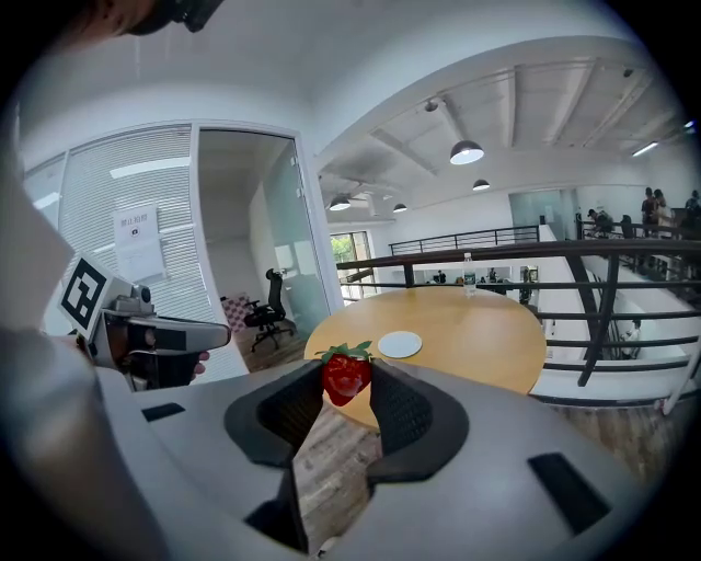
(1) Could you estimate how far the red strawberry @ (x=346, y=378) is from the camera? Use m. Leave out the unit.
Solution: 0.10
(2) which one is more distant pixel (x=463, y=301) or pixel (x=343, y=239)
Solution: pixel (x=343, y=239)
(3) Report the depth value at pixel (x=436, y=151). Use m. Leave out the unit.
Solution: 3.88
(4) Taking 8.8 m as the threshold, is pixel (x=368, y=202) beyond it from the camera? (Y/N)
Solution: N.
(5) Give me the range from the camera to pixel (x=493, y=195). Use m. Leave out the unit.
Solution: 4.18
